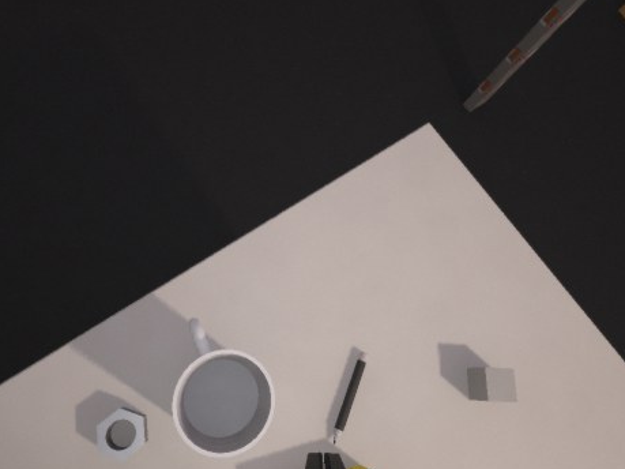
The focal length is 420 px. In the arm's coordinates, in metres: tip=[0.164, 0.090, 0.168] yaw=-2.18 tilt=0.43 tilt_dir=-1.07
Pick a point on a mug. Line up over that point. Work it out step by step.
Mug: at (222, 400)
Going straight down, the gripper lands at: (267, 419)
Gap right in the picture ≈ -0.033 m
Gap up in the picture ≈ 0.010 m
Picture right, in the arm's axes = (cos(yaw), sin(yaw)) = (cos(-2.18), sin(-2.18)) = (-0.572, -0.820)
Picture up, in the arm's axes = (-sin(yaw), cos(yaw)) = (0.820, -0.572)
Move = gap right · picture right + gap up · picture up = -0.033 · (-0.572, -0.820) + 0.010 · (0.820, -0.572) = (0.027, 0.021) m
New position = tip + move = (0.164, 0.090) + (0.027, 0.021) = (0.191, 0.111) m
Distance to move = √(0.027² + 0.021²) = 0.034 m
Lined up before the move (within 0.02 m)? 0.034 ≥ 0.02, so no
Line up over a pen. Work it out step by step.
Pen: at (350, 394)
Going straight down, the gripper lands at: (267, 419)
Gap right in the picture ≈ 0.096 m
Gap up in the picture ≈ 0.016 m
Picture right, in the arm's axes = (cos(yaw), sin(yaw)) = (cos(-2.18), sin(-2.18)) = (-0.572, -0.820)
Picture up, in the arm's axes = (-sin(yaw), cos(yaw)) = (0.820, -0.572)
Move = gap right · picture right + gap up · picture up = 0.096 · (-0.572, -0.820) + 0.016 · (0.820, -0.572) = (-0.042, -0.088) m
New position = tip + move = (0.164, 0.090) + (-0.042, -0.088) = (0.122, 0.002) m
Distance to move = √((-0.042)² + (-0.088)²) = 0.098 m
Lined up before the move (within 0.02 m)? 0.098 ≥ 0.02, so no
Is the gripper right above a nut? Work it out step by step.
Nut: at (106, 441)
Going straight down, the gripper lands at: (267, 419)
Gap right in the picture ≈ -0.130 m
Gap up in the picture ≈ -0.023 m
Picture right, in the arm's axes = (cos(yaw), sin(yaw)) = (cos(-2.18), sin(-2.18)) = (-0.572, -0.820)
Picture up, in the arm's axes = (-sin(yaw), cos(yaw)) = (0.820, -0.572)
Move = gap right · picture right + gap up · picture up = -0.130 · (-0.572, -0.820) + (-0.023) · (0.820, -0.572) = (0.055, 0.120) m
New position = tip + move = (0.164, 0.090) + (0.055, 0.120) = (0.219, 0.210) m
Distance to move = √(0.055² + 0.120²) = 0.132 m
Lined up (within 0.02 m)? 0.132 ≥ 0.02, so no
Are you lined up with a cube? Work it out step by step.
Cube: at (492, 385)
Going straight down, the gripper lands at: (267, 419)
Gap right in the picture ≈ 0.242 m
Gap up in the picture ≈ 0.027 m
Picture right, in the arm's axes = (cos(yaw), sin(yaw)) = (cos(-2.18), sin(-2.18)) = (-0.572, -0.820)
Picture up, in the arm's axes = (-sin(yaw), cos(yaw)) = (0.820, -0.572)
Move = gap right · picture right + gap up · picture up = 0.242 · (-0.572, -0.820) + 0.027 · (0.820, -0.572) = (-0.116, -0.214) m
New position = tip + move = (0.164, 0.090) + (-0.116, -0.214) = (0.048, -0.124) m
Distance to move = √((-0.116)² + (-0.214)²) = 0.243 m
Lined up (within 0.02 m)? 0.243 ≥ 0.02, so no
